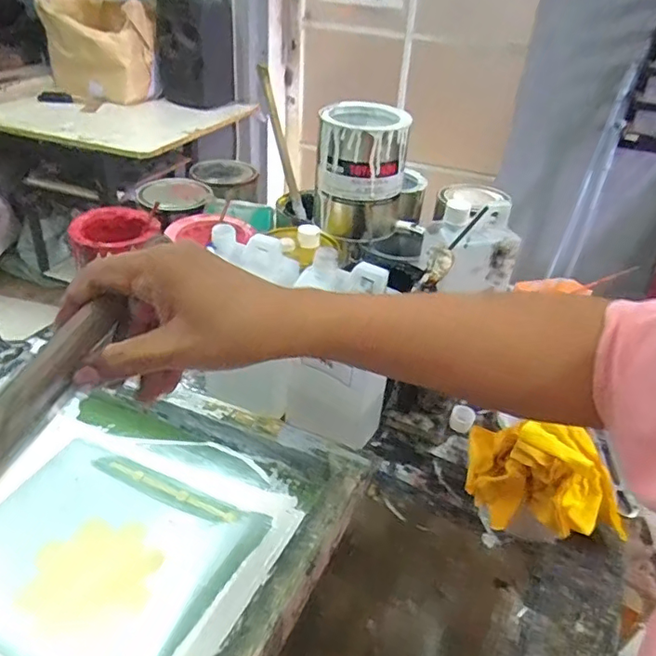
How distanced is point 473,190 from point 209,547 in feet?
2.07

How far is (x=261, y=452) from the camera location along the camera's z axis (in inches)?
21.69

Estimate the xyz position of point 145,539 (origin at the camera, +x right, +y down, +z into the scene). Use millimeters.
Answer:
(-159, 185, 486)

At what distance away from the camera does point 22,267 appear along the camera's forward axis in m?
2.23

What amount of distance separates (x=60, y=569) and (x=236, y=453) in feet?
0.59

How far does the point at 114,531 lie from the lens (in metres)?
0.49

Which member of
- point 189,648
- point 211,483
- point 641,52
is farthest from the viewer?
point 641,52

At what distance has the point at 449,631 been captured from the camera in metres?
0.47

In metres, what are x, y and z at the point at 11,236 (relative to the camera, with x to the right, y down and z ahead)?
(-1.239, -0.358, 2.181)

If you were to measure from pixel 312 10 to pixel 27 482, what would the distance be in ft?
6.21

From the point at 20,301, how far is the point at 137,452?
6.232ft

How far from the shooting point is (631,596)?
1.950 ft

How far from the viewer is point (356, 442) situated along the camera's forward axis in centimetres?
64.2

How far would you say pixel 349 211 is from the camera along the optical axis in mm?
673

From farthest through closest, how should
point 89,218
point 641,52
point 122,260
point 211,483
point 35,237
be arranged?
point 35,237 > point 641,52 > point 89,218 > point 211,483 > point 122,260

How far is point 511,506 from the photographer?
1.655 ft

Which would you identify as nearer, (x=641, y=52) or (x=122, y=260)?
(x=122, y=260)

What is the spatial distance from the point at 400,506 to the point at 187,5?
1686mm

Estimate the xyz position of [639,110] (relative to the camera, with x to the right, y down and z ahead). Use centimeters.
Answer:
(96.3, -67.3, 172.0)

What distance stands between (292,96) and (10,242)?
4.082 feet

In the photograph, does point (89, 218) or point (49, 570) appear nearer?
point (49, 570)

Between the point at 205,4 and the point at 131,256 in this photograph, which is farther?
the point at 205,4

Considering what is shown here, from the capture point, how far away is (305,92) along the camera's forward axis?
2174 mm
